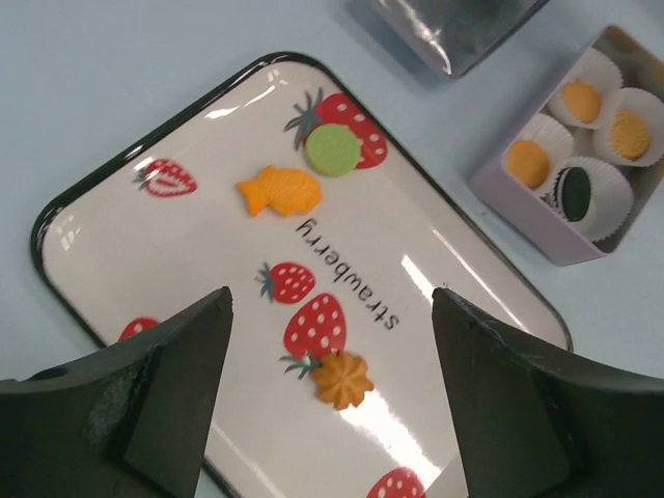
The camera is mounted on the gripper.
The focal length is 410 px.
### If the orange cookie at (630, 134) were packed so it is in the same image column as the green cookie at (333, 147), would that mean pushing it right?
No.

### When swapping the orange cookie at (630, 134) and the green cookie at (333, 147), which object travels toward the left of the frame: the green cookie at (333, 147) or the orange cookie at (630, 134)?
The orange cookie.

